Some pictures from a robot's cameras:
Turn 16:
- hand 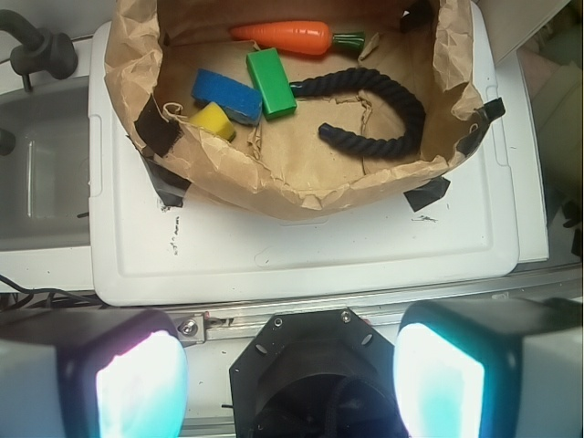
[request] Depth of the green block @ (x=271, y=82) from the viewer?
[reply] Roughly 28.0 centimeters.
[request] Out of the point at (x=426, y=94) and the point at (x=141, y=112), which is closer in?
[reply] The point at (x=141, y=112).
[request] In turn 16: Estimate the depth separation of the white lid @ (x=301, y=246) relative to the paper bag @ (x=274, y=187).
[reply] Roughly 10.8 centimeters.
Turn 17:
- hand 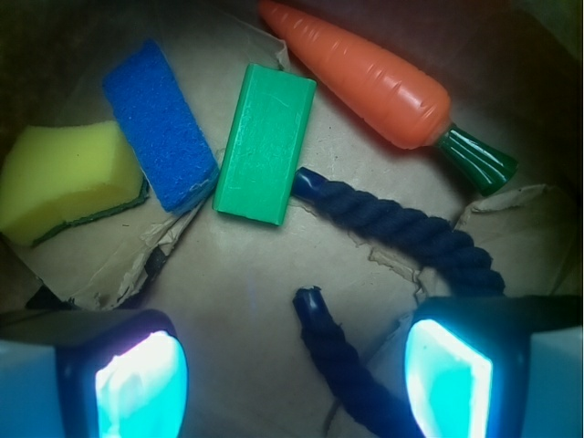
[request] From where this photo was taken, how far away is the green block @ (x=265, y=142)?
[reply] Roughly 12.1 centimeters.
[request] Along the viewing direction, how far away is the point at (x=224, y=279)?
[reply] Roughly 13.7 centimeters.
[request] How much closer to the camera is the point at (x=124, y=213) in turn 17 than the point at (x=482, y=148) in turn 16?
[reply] 15.5 centimeters.
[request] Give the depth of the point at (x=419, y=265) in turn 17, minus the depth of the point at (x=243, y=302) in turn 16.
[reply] -15.3 centimeters.
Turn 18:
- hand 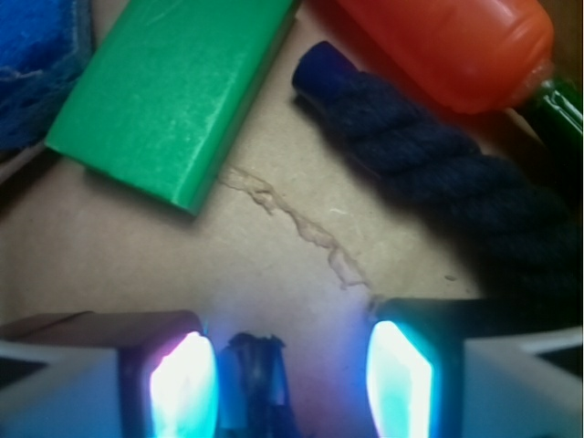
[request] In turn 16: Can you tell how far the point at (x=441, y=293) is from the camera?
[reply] Roughly 28.4 centimeters.
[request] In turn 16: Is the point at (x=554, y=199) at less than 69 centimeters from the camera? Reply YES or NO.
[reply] YES.
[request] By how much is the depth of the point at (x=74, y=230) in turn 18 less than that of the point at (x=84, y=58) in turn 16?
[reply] 25.6 centimeters.
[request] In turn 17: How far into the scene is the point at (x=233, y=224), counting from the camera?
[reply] Roughly 13.8 centimeters.
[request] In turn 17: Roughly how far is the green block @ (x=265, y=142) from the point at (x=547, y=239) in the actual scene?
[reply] Roughly 13.1 centimeters.
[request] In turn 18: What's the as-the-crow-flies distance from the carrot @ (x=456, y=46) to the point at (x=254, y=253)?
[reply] Roughly 5.9 centimeters.
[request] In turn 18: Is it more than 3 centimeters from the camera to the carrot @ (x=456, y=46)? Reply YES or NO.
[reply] YES.
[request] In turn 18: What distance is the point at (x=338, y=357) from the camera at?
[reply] Roughly 6.4 centimeters.
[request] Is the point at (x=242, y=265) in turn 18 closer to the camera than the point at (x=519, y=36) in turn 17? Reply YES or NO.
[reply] YES.
